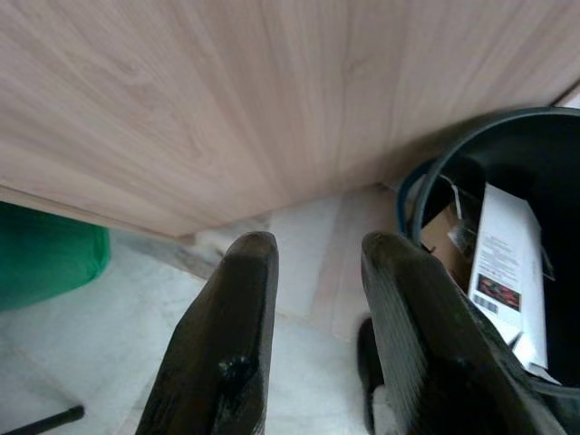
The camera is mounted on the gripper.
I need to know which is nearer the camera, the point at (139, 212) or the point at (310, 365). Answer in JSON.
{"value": "point at (139, 212)"}

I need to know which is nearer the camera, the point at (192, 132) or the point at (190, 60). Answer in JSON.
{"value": "point at (190, 60)"}

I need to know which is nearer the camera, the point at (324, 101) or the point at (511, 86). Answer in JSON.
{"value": "point at (324, 101)"}

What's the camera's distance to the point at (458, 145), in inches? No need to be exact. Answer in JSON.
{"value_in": 15}

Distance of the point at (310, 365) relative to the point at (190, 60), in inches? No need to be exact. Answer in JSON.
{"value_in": 22}

